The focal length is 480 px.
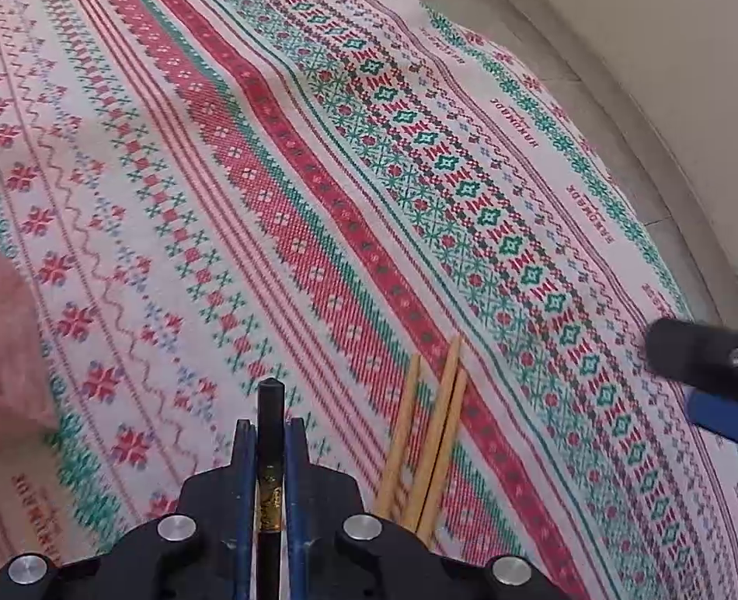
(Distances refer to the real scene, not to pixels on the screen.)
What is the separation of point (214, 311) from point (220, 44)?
0.158m

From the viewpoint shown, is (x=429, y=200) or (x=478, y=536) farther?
(x=429, y=200)

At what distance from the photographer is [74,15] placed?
224 millimetres

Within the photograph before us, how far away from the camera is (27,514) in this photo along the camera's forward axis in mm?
133

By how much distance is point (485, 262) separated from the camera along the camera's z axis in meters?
0.225

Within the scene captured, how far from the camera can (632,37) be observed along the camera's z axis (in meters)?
0.596

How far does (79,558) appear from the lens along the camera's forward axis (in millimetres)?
134

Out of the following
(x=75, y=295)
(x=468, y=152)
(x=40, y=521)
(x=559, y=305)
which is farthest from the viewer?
(x=468, y=152)

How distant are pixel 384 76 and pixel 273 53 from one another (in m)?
0.063

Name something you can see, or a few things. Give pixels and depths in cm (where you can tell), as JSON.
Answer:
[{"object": "patterned tablecloth", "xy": [274, 160], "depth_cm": 21.8}, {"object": "black chopstick", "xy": [268, 416]}]

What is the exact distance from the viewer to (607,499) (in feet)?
0.636

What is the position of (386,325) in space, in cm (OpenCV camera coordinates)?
(0.7, 1.0, 19.9)

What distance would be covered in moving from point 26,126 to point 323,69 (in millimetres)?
160

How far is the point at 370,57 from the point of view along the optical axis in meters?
0.250

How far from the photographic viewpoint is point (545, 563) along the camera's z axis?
17.7cm

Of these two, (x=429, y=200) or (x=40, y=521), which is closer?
(x=40, y=521)

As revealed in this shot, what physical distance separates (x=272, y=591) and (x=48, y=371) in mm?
125

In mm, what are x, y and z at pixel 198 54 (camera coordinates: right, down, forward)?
(-87, -137, 227)
